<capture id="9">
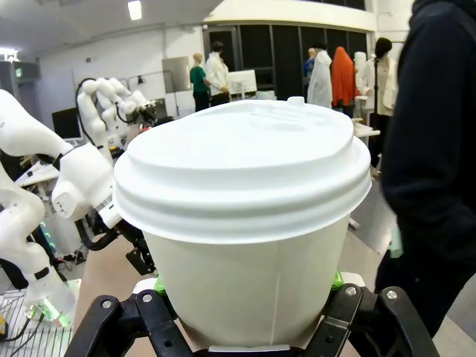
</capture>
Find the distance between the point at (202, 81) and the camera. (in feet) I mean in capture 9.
Somewhere near 14.2 ft.
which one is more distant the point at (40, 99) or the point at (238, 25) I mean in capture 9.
The point at (238, 25) is deeper.
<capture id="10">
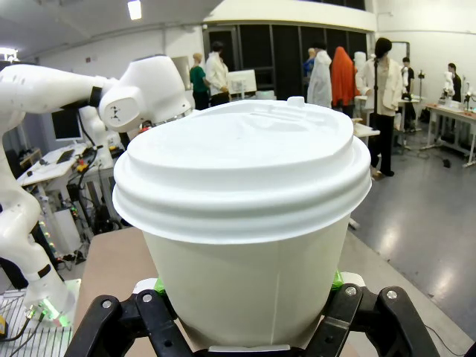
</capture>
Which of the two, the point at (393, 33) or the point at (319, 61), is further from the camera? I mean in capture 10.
Farther: the point at (393, 33)
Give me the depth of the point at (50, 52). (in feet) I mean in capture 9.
The point at (50, 52) sits about 14.7 ft away.
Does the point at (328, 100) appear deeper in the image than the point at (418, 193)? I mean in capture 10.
yes
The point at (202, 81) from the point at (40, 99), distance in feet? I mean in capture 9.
It's about 12.5 ft.
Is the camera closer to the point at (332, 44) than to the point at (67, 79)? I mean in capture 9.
no
